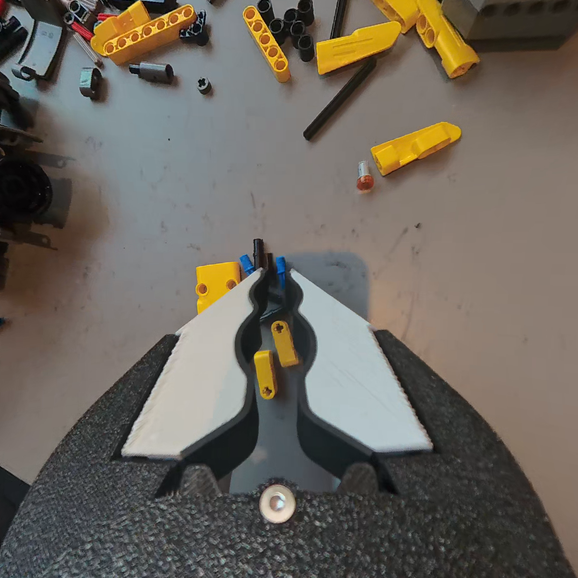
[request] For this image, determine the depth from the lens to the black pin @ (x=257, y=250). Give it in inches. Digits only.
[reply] 6.3
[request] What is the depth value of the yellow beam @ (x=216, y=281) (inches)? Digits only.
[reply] 6.3
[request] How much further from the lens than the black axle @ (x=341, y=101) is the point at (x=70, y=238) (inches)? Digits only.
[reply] 1.1
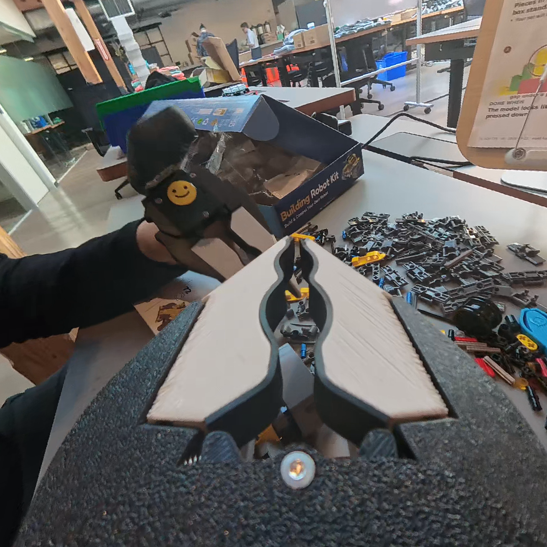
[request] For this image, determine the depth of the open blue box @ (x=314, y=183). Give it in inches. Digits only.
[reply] 18.2
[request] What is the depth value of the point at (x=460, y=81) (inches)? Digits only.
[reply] 81.7
